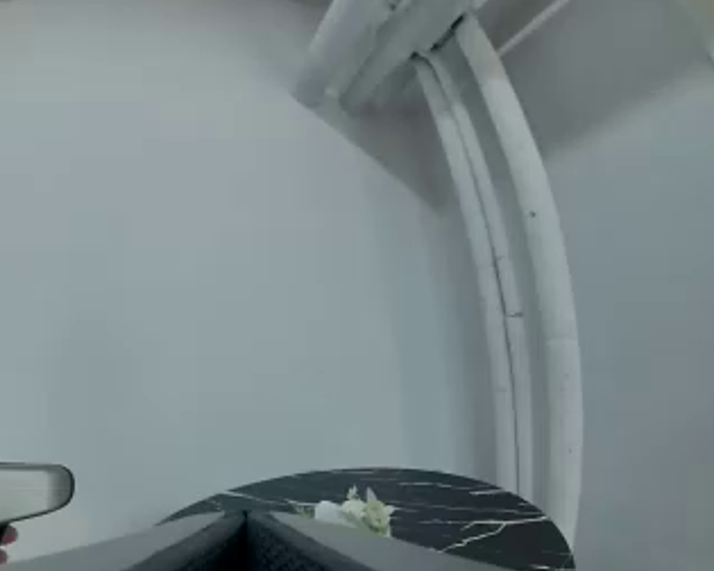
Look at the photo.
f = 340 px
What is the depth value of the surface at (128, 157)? 33.4 inches
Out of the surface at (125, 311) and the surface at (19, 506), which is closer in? The surface at (19, 506)
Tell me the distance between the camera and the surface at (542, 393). 34.0 inches
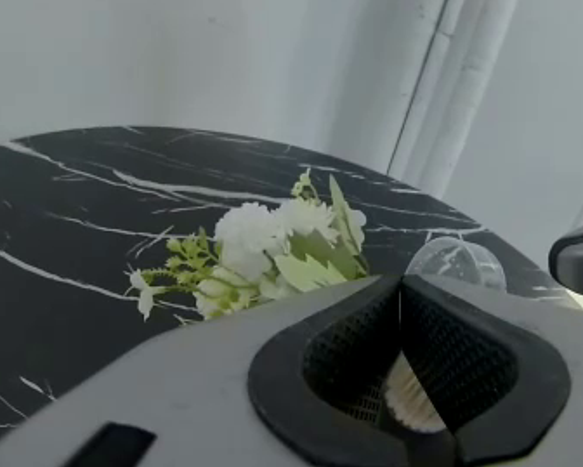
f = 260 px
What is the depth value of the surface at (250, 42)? 19.8 inches
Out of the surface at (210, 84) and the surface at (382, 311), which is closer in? The surface at (382, 311)
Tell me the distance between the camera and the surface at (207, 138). 19.0 inches
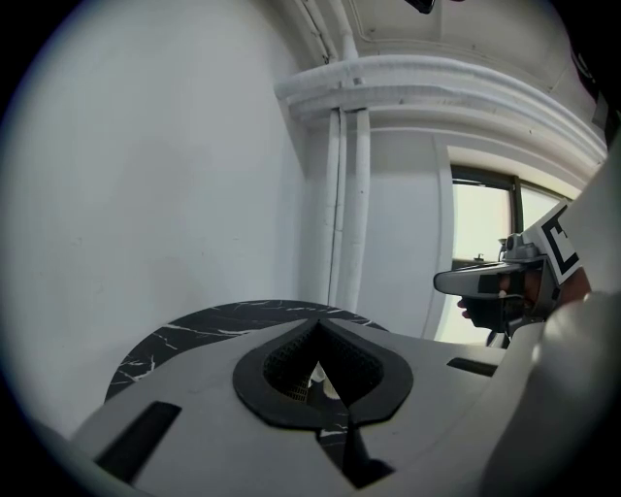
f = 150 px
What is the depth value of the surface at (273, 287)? 34.7 inches
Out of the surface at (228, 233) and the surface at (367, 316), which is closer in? The surface at (228, 233)
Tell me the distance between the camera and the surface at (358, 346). 2.6 inches
